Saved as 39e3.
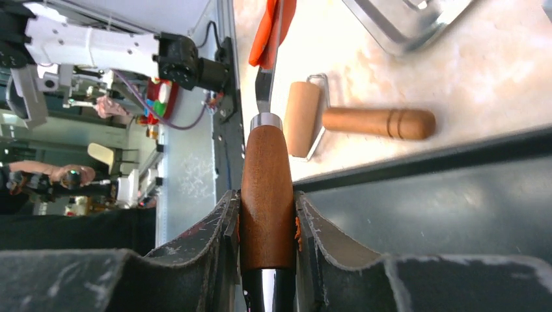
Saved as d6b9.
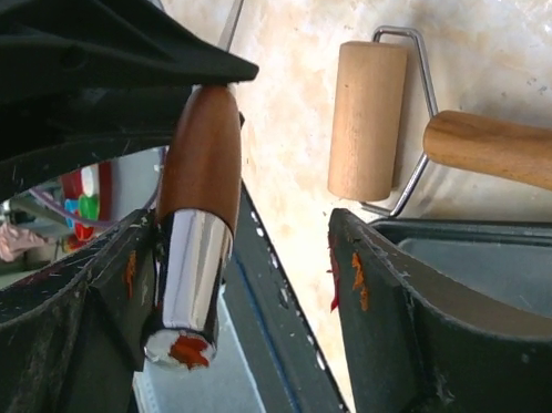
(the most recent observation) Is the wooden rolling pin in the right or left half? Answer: Right
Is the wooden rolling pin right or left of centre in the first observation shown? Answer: Right
